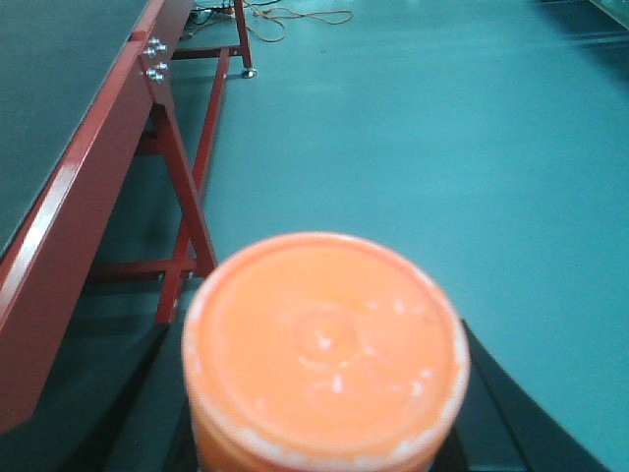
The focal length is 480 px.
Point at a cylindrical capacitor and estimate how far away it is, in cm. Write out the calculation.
Location: (324, 339)
Edges: (182, 352), (468, 352)
Size in pixels = 468 - 182 = 286 px
True size ≈ 5.1 cm
Distance from the camera = focal length × true size / size in pixels = 480 × 5.1 / 286 = 8.6 cm
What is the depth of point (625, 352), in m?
1.197
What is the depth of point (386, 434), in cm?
7.6
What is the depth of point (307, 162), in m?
1.862
